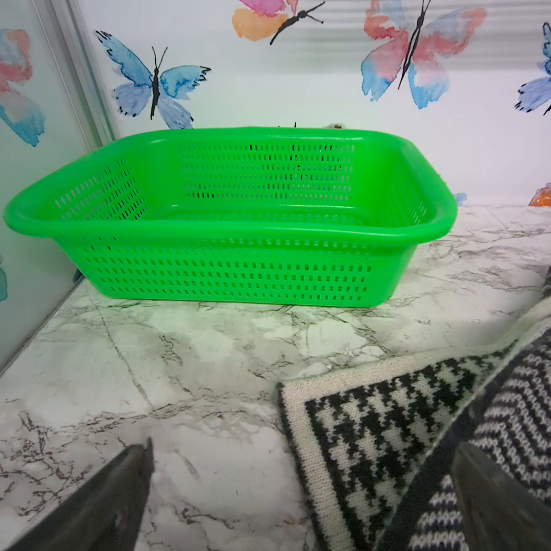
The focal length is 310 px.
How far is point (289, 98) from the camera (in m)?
0.422
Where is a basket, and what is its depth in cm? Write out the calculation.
Pixel: (231, 232)
Edge pixels: (8, 204), (454, 222)
Size in pixels = √((454 - 8)² + (222 - 204)²) = 446 px
Actual size ≈ 34.4 cm
Depth = focal length · actual size / size in pixels = 310 · 34.4 / 446 = 23.9 cm
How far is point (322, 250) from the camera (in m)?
0.236
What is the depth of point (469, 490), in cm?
7.3
